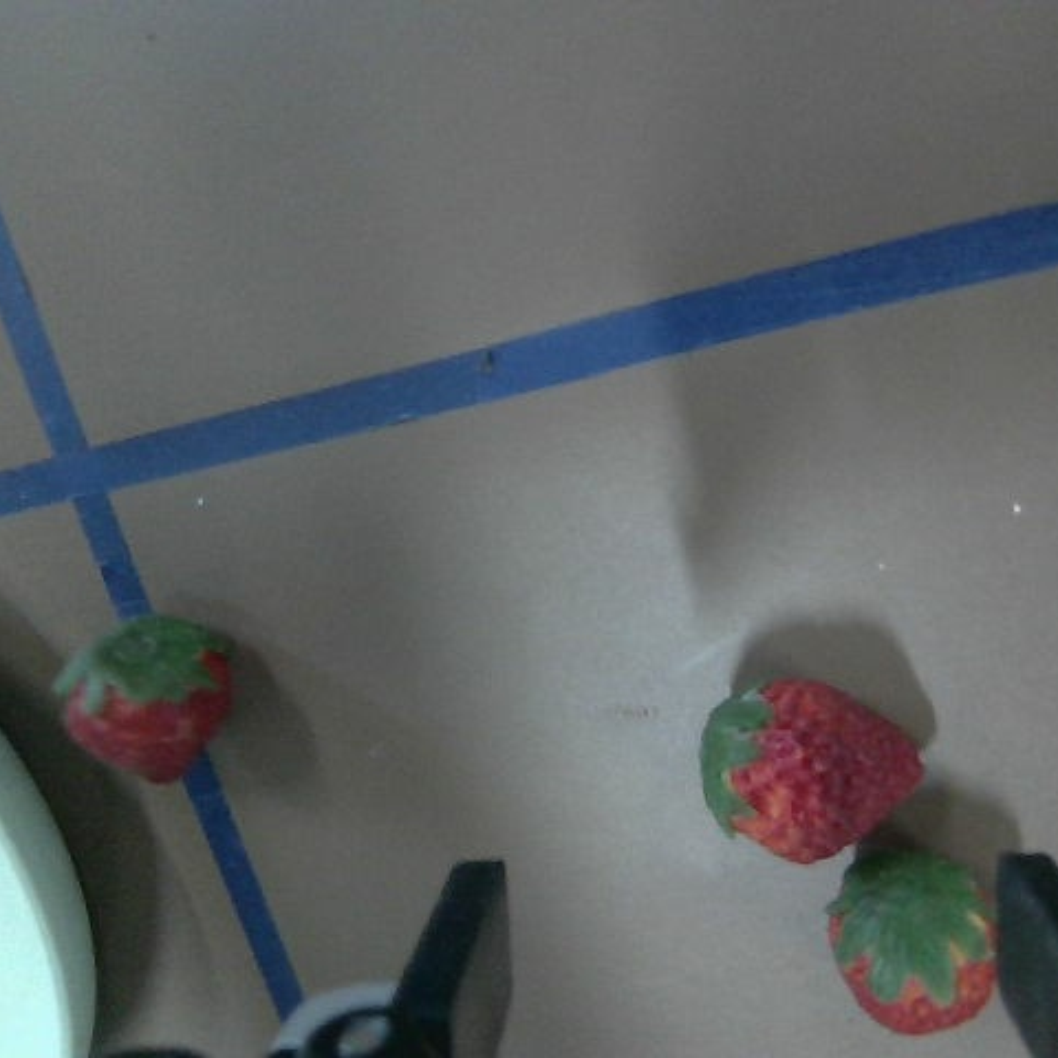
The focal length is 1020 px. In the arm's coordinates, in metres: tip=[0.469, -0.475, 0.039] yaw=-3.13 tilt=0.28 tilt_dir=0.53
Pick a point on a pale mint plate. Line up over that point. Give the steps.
Pale mint plate: pixel (38, 887)
Where the gripper would land: (764, 848)
Gap right in the picture ≈ -0.162 m
Gap up in the picture ≈ -0.031 m
Picture right, in the arm's axes = (cos(yaw), sin(yaw)) = (cos(-3.13), sin(-3.13)) = (-1.000, -0.012)
Picture up, in the arm's axes = (-sin(yaw), cos(yaw)) = (0.012, -1.000)
Move = gap right * picture right + gap up * picture up = -0.162 * (-1.000, -0.012) + (-0.031) * (0.012, -1.000) = (0.162, 0.033) m
New position = tip + move = (0.469, -0.475) + (0.162, 0.033) = (0.631, -0.442) m
Length of the move = sqrt(0.162^2 + 0.033^2) = 0.165 m
Lined up to begin with (within 0.02 m)? 0.165 >= 0.02, so no
